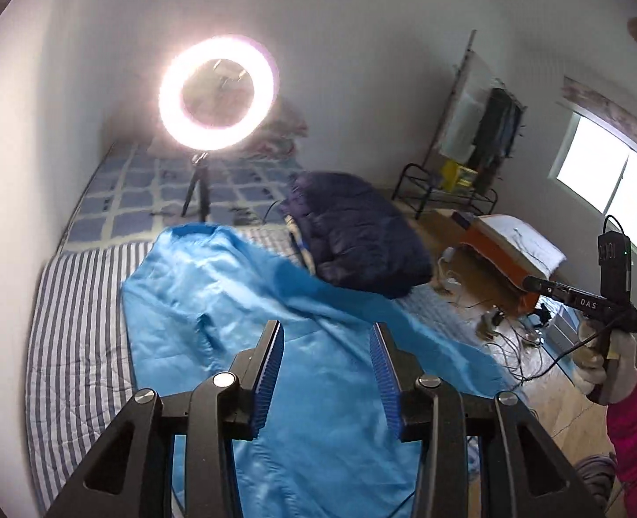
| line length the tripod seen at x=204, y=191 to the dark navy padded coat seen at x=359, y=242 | 42.2 centimeters |
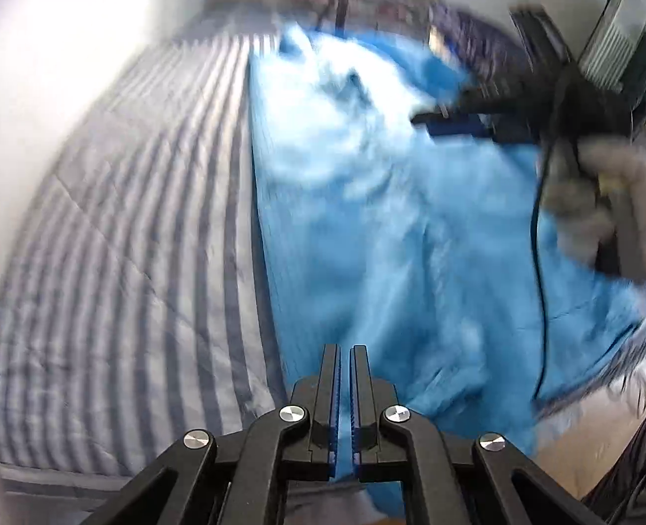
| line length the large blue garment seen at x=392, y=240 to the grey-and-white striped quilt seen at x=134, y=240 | 21.7 centimeters |
